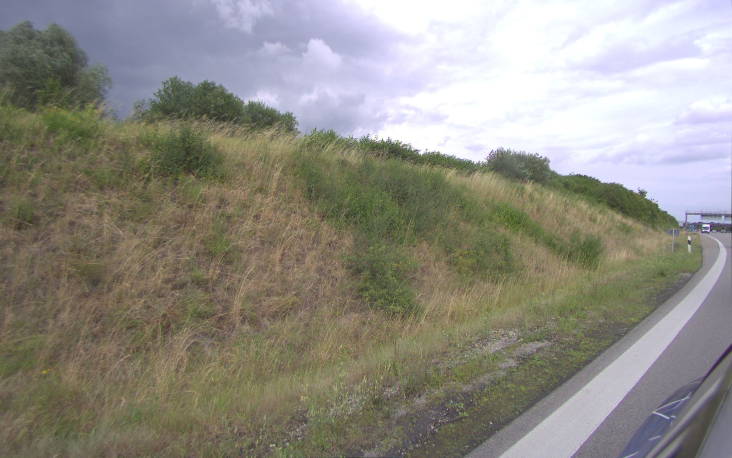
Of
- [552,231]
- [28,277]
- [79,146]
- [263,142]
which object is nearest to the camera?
[28,277]

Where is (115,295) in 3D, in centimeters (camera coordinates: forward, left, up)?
(521, 338, -93)

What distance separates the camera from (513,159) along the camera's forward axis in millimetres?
47952

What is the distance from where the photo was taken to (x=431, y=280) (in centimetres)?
896

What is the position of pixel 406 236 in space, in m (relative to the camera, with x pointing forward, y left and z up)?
(10.11, -1.21, -0.30)

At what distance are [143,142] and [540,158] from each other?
2018 inches

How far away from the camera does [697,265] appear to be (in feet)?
45.6

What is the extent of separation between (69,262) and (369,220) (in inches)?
248

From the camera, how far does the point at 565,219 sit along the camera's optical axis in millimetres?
21830

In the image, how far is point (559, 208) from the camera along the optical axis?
23.4 m

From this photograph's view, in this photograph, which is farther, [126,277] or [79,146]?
[79,146]

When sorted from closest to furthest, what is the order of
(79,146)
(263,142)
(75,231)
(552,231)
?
(75,231)
(79,146)
(263,142)
(552,231)

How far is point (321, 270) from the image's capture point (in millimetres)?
7675

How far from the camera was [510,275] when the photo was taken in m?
11.0

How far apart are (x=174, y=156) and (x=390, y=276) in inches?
207

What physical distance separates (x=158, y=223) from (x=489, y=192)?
17300 mm

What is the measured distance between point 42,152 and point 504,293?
1018 cm

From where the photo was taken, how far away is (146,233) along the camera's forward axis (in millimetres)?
6362

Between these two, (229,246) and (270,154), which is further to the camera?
(270,154)

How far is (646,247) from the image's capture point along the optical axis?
26064 mm

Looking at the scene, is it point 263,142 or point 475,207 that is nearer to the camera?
point 263,142

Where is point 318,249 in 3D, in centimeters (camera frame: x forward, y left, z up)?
(824, 92, -52)

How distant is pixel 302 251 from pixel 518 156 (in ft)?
160
